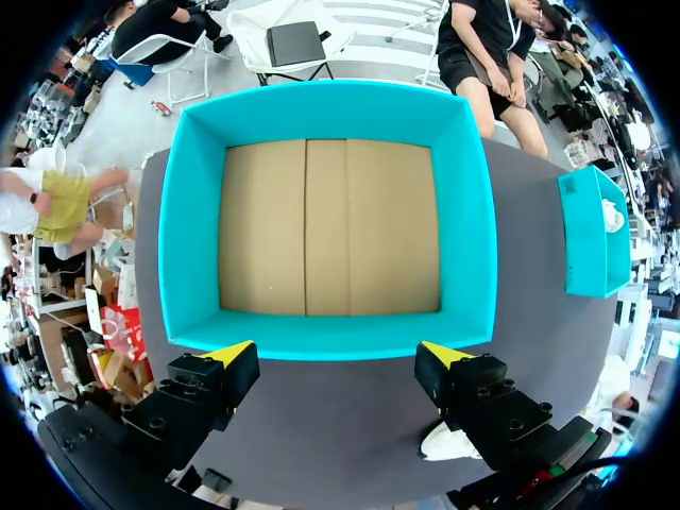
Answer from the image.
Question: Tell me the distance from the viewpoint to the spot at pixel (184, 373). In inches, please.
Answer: 2.4

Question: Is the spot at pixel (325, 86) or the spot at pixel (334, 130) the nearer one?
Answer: spot at pixel (325, 86)

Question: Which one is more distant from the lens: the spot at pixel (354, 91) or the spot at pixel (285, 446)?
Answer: spot at pixel (285, 446)

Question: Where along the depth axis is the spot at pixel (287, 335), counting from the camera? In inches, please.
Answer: 9.7

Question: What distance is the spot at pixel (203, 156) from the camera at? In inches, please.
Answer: 10.3

